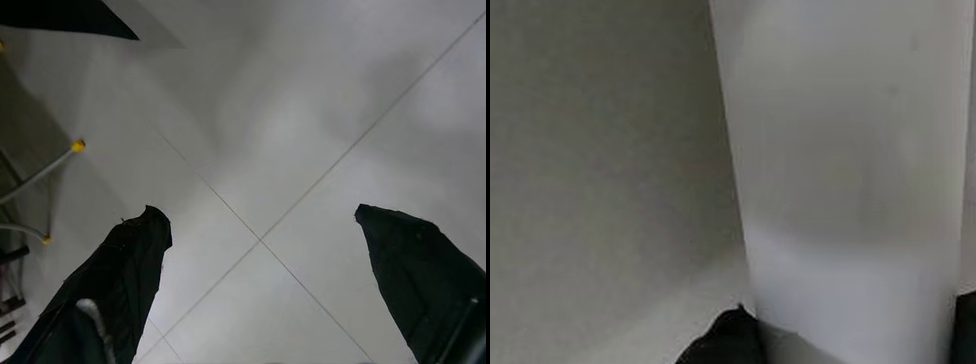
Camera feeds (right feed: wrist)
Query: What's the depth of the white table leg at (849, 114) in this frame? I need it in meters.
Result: 0.071
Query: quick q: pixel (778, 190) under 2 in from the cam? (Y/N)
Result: N
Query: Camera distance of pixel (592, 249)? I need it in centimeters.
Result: 10.9
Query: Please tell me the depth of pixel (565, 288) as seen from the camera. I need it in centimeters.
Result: 11.3
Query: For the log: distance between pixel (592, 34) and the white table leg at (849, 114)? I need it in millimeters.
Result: 39
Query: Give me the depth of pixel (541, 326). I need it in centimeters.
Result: 11.7
